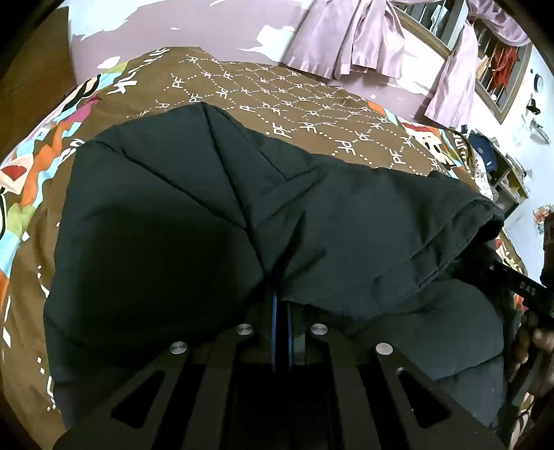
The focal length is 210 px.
Prompt: distance camera the brown patterned bedspread at (312, 104)
A rough figure will do.
Response: About 47cm from the camera.

Prompt: Need the farther of the spot at (195, 152) and the spot at (168, 95) from the camera.
Response: It would be the spot at (168, 95).

Prompt: Could you estimate how far the large black padded jacket at (214, 222) is from the camera? A rough figure will do.
Response: 12cm from the camera.

Prompt: is the spot at (392, 83) more distant from the lens than the spot at (120, 162)
Reply YES or NO.
Response: YES

Prompt: Tell me the distance between the camera and the spot at (283, 101). A rough figure will do.
Response: It's 45cm away.

